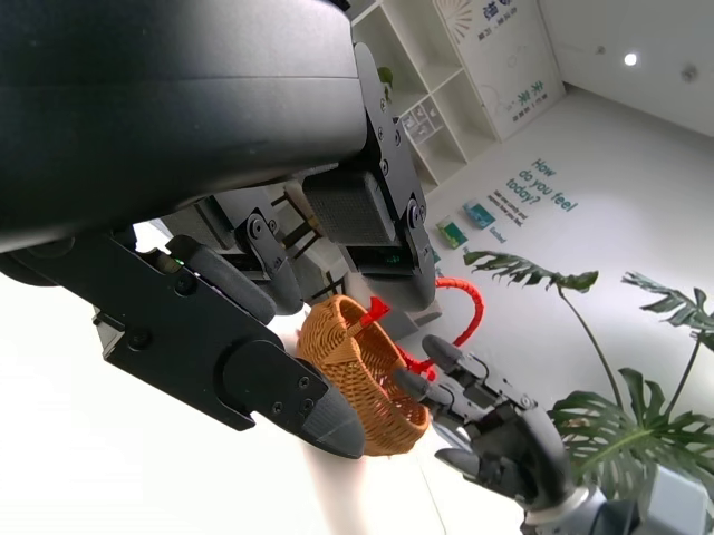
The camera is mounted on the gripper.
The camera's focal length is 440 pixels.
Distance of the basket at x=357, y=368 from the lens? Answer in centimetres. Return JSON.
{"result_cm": 44.1}
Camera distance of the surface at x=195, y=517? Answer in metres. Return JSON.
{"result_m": 0.251}
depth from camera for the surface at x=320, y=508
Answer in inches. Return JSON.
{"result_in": 14.0}
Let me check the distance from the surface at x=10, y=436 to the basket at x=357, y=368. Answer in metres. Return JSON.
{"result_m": 0.290}
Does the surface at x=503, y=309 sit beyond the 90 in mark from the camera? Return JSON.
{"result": true}
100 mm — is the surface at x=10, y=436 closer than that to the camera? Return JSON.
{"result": false}
